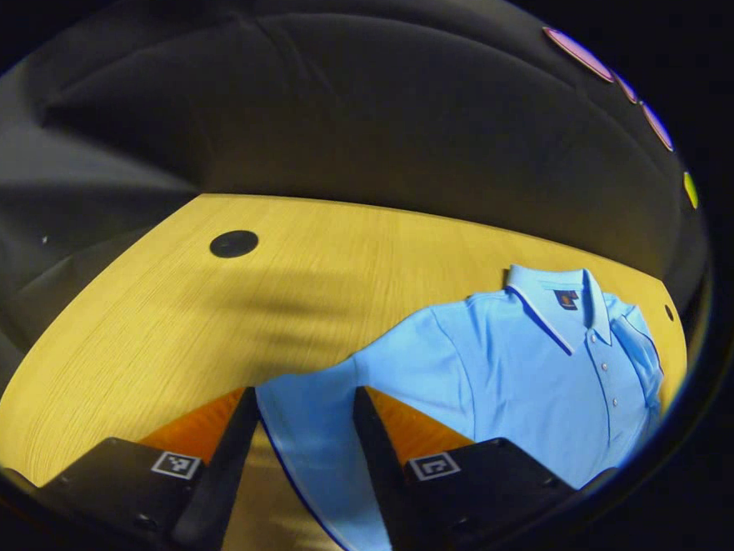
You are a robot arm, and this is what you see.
depth check: point column 389, row 112 vs point column 278, row 428, which is farther
point column 389, row 112
Tell me the distance from the viewpoint to point column 267, row 209. Report lengths in millimetres. No need to be exact. Write numbers in words.
three hundred one millimetres
In this image, is point column 232, row 340 over 120 millimetres away from the camera?
yes
How far into the scene is point column 327, row 108, counting from the camera? Report lengths in millimetres. No need to be exact. Write numbers in words.
one hundred ninety-nine millimetres
What's the depth of point column 204, row 470 in this frame? Report lengths in millimetres. No need to be exact. Write numbers in words.
fifty-two millimetres
Is distance camera to point column 167, row 354 smaller than 60 millimetres?
no
